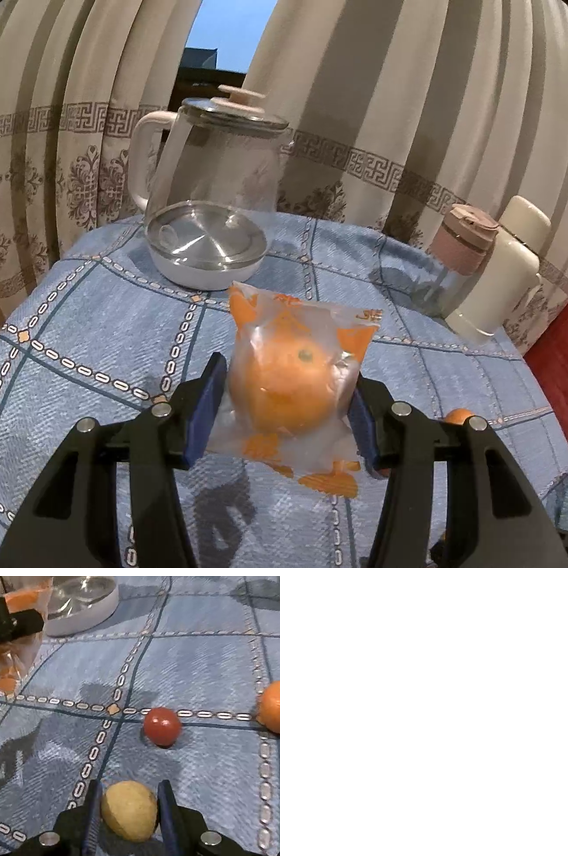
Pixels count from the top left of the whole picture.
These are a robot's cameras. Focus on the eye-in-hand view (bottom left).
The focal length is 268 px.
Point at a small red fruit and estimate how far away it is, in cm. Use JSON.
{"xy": [162, 726], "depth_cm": 18.9}
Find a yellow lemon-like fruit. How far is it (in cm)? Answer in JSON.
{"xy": [129, 816], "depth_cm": 10.5}
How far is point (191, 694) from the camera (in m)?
0.228
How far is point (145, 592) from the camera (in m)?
0.416
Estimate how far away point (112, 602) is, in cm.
38.0
